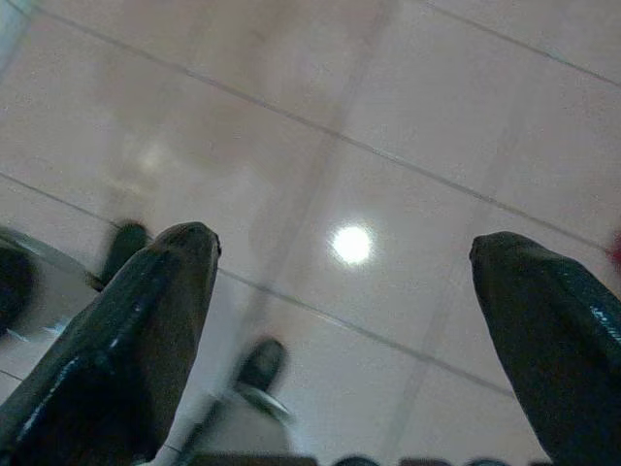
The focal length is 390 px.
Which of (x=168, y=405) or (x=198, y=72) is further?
(x=198, y=72)

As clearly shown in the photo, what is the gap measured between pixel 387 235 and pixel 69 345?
635mm

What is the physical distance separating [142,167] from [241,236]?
20.3 centimetres

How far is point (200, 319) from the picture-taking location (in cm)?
8.9

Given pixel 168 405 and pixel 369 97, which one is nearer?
pixel 168 405

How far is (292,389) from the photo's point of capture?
2.097 feet

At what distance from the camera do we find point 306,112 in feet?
2.256

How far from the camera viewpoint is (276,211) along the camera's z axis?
66.8 cm

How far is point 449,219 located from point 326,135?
25.8 cm

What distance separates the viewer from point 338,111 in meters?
0.689

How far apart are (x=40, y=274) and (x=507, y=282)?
1.177ft

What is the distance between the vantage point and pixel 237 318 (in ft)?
2.110

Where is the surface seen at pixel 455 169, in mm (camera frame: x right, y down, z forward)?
(255, -105, 691)

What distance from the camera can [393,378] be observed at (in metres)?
0.652

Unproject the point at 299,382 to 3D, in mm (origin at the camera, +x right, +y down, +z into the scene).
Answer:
(-17, 248, 641)

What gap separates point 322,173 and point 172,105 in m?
0.284

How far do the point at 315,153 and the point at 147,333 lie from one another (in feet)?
2.057

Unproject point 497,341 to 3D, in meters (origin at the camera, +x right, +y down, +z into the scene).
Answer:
(0.043, 0.025, 0.089)

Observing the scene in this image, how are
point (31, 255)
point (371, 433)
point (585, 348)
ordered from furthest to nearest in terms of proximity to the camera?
point (371, 433) → point (31, 255) → point (585, 348)

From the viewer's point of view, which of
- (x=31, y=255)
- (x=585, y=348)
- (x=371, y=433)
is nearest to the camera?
(x=585, y=348)

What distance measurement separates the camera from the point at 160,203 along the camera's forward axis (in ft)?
2.168

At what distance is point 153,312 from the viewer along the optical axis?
0.065 meters

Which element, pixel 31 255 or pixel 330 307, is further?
pixel 330 307
